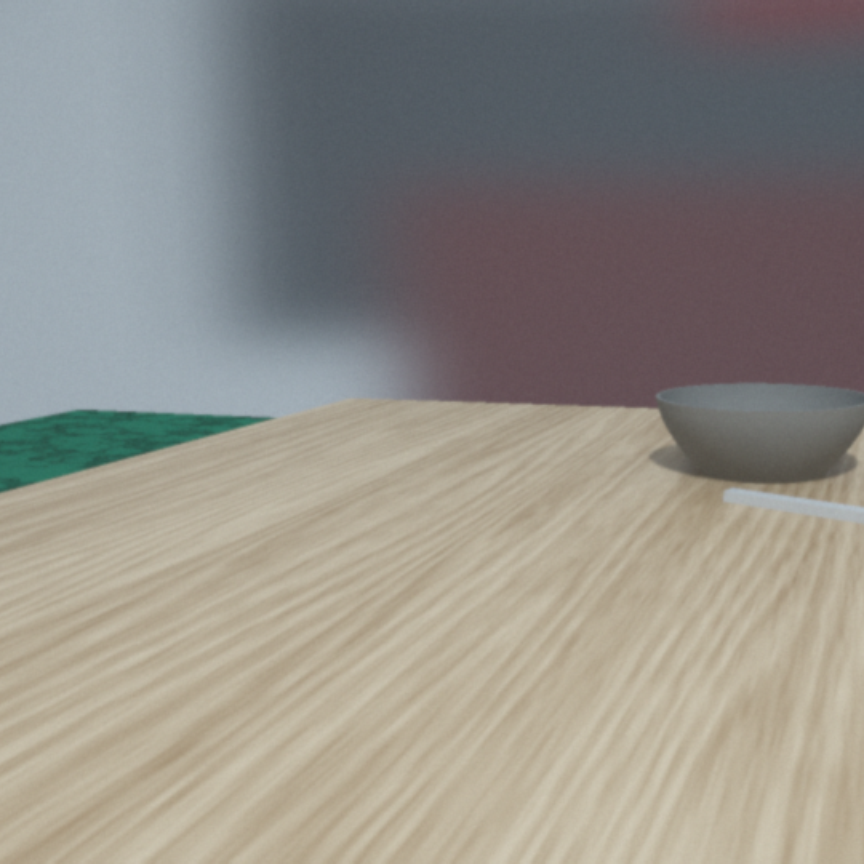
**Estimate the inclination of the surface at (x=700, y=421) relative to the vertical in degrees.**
17°

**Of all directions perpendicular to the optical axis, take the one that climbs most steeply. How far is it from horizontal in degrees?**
81°

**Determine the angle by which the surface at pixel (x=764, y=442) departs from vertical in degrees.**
28°

